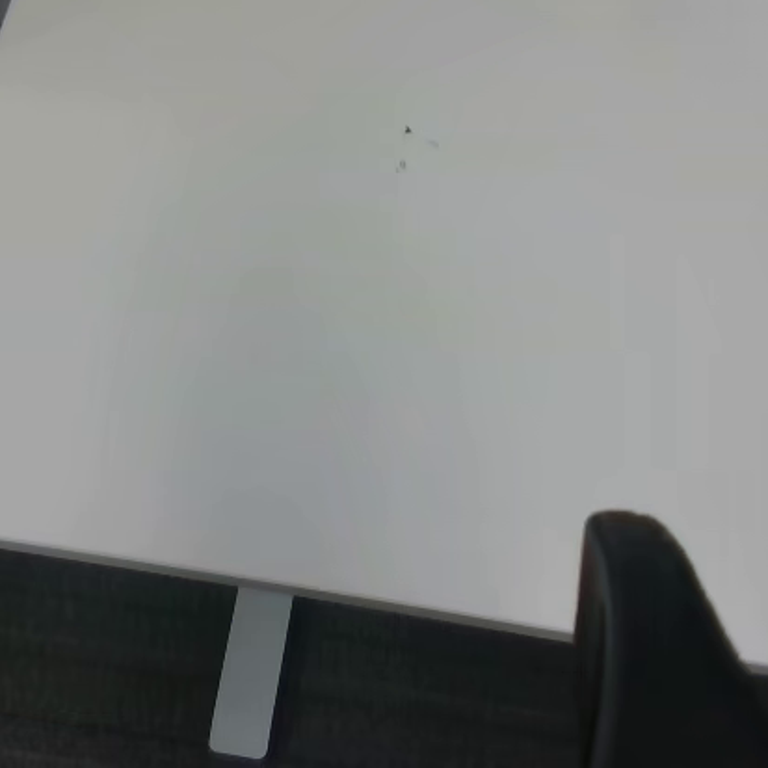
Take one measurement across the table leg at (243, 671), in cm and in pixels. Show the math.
Physical size ≈ 6.6 cm
Edge pixels: (223, 668), (278, 678)
Size in the image = √((278 - 223)² + (678 - 668)²) = 56 px
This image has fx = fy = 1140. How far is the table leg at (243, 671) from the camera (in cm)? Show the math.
Distance from the camera = focal length · physical size / size in the image = 1140 · 6.6 / 56 = 134.4 cm
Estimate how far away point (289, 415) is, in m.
0.507
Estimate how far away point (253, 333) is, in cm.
52.5
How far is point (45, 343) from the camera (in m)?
0.525
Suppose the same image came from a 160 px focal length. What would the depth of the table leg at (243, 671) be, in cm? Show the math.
Distance from the camera = focal length · physical size / size in the image = 160 · 6.6 / 56 = 18.9 cm
